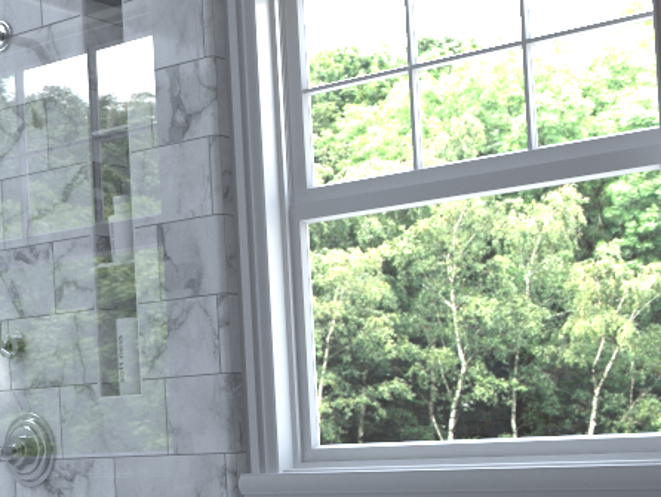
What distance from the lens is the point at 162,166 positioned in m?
6.21

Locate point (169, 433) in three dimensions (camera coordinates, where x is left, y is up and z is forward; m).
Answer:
(0.67, -0.77, 5.48)

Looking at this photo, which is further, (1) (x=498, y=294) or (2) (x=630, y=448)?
(1) (x=498, y=294)

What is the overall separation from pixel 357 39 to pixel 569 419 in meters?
5.30

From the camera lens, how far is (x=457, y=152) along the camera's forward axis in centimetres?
1550

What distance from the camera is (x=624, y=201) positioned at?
14.7 metres

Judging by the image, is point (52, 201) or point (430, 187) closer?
point (430, 187)

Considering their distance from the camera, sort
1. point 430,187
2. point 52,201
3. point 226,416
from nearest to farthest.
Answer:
point 430,187 < point 226,416 < point 52,201

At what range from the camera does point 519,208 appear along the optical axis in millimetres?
15041

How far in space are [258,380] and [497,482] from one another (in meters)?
0.60

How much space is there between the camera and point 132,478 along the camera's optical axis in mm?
5295

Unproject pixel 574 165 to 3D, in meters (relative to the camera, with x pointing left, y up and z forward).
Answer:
(-0.43, 0.15, 2.32)

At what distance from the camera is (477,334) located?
1477 cm

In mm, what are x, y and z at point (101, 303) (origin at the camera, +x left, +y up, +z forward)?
(980, -239, 5717)

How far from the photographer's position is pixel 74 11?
6482mm

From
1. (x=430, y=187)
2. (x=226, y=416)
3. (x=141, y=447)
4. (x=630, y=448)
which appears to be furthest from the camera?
(x=141, y=447)

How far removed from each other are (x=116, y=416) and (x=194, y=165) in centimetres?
141

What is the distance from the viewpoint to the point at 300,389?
8.71 feet

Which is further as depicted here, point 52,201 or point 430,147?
point 430,147

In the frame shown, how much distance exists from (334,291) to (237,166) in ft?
41.4

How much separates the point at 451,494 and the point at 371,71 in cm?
1393

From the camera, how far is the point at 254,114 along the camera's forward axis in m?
2.70

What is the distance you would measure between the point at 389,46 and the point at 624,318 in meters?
4.41
